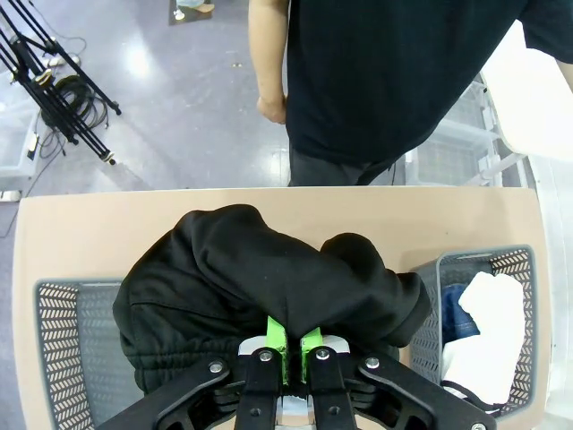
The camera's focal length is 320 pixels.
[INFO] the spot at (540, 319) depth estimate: 0.550m
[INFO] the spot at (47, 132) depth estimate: 1.490m
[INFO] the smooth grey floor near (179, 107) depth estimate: 1.573m
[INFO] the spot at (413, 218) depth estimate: 0.583m
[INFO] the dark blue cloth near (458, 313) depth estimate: 0.450m
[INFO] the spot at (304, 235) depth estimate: 0.563m
